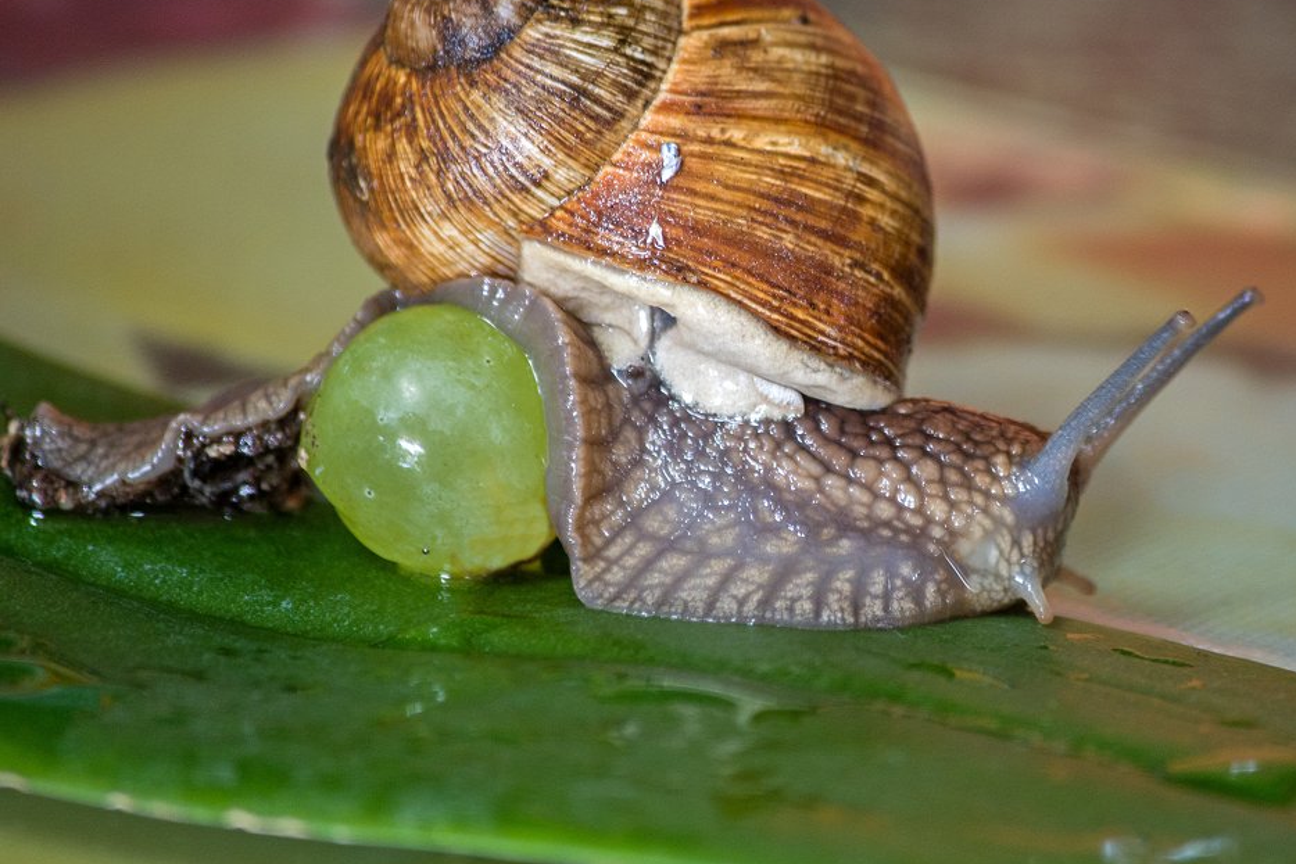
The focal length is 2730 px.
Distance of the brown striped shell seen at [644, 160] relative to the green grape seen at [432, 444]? 0.9 in
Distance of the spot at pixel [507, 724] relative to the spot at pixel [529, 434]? 1.0 in
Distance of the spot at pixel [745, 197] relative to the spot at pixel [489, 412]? 0.8 in
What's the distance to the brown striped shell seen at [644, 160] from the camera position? 6.7 in
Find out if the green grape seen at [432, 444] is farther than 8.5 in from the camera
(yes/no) no
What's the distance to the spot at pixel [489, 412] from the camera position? 6.6 in
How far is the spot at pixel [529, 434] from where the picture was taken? 6.7 in
